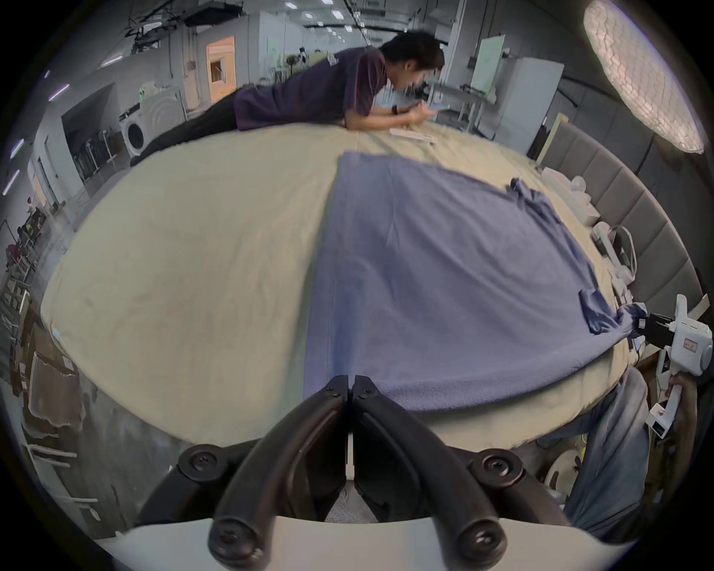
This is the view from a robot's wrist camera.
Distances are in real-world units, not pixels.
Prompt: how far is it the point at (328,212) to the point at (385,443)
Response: 27.6cm

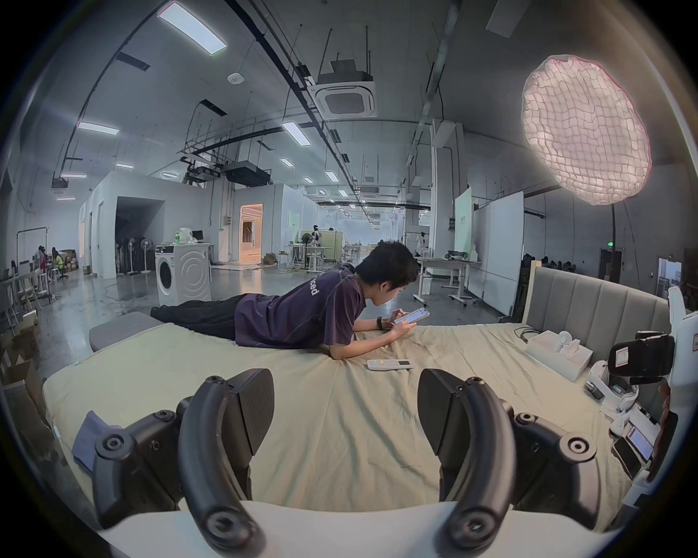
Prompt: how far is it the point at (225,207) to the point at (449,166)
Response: 755.5cm

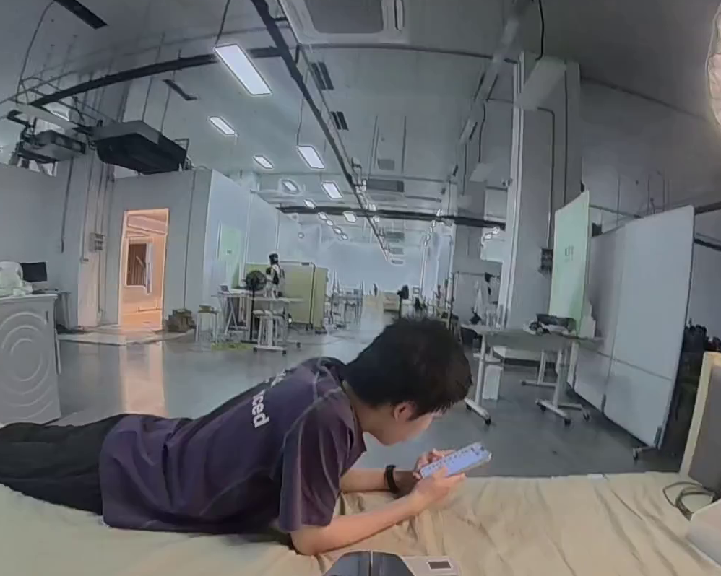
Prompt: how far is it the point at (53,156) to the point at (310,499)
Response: 798.7cm

